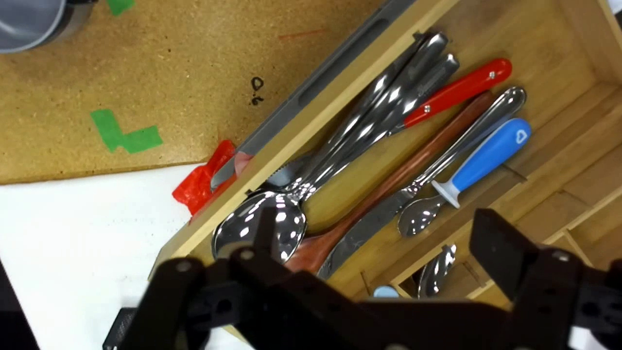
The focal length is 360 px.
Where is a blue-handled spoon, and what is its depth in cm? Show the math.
Pixel: (508, 137)
Edges: (400, 232), (529, 125)
Size in the image = √((529 − 400)² + (232 − 125)²) = 168 px
Actual size ≈ 12.3 cm
Distance from the camera = focal length × actual size ÷ size in the image = 360 × 12.3 ÷ 168 = 26.4 cm
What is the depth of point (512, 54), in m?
0.256
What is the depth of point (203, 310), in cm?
11.0
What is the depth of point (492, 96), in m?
0.261
